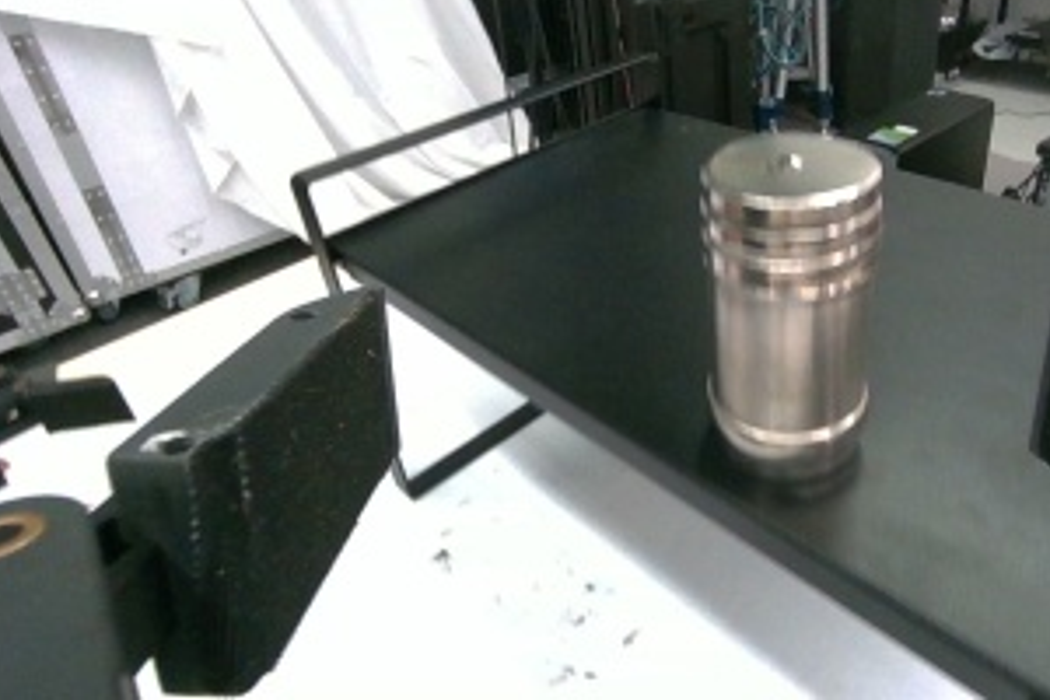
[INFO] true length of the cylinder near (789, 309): 8.9 centimeters.
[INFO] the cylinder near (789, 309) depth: 16.7 centimeters.
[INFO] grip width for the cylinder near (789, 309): 3.6 centimeters.
